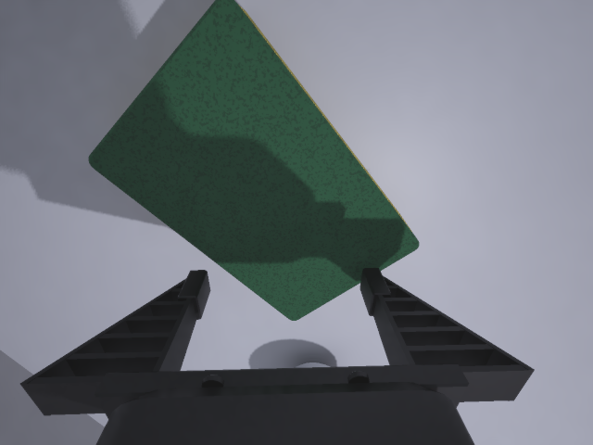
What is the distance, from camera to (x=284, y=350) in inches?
7.53

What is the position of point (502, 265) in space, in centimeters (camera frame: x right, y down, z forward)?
(11.4, 2.4, 15.5)

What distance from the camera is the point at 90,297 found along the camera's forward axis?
0.163 metres

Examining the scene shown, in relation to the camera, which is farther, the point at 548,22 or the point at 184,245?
the point at 184,245

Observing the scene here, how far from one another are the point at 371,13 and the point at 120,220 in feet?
0.453

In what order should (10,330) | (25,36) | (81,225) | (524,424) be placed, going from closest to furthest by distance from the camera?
(25,36)
(81,225)
(10,330)
(524,424)

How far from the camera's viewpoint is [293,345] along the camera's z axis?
188 millimetres

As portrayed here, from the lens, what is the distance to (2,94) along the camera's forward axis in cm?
10.7

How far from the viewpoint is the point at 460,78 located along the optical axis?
10.7cm

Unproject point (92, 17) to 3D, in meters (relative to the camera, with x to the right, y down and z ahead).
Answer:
(-0.070, -0.070, 0.096)

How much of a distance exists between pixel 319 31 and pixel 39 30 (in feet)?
0.319

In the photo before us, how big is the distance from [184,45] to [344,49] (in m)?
0.055

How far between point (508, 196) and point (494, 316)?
0.088 metres

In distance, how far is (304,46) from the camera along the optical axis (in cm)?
10.1

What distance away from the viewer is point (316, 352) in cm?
19.3

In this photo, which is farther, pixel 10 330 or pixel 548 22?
pixel 10 330

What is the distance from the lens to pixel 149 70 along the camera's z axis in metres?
0.104
